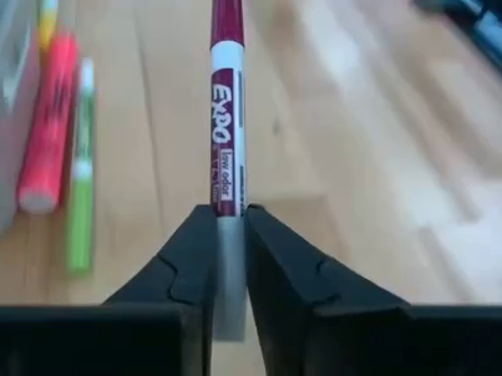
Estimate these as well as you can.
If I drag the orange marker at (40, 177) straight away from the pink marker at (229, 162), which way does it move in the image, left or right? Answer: Left.
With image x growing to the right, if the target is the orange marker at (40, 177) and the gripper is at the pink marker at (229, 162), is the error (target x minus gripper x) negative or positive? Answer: Negative.
